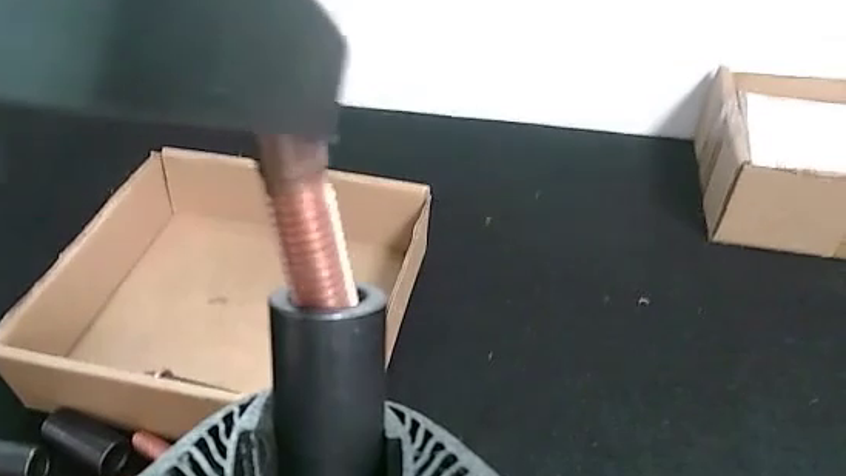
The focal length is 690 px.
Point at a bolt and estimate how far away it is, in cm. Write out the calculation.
Pixel: (308, 239)
Opposite edges: (275, 228), (339, 215)
Size in the image = sqrt((339 - 275)^2 + (228 - 215)^2) = 65 px
Real size ≈ 1.0 cm
Depth = focal length * real size / size in the image = 690 * 1.0 / 65 = 10.6 cm
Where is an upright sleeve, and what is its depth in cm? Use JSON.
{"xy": [322, 393], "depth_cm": 11.3}
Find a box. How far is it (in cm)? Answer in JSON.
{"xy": [213, 284], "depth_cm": 37.8}
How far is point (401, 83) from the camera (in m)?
0.51
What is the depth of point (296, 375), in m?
0.11
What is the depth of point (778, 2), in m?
0.42
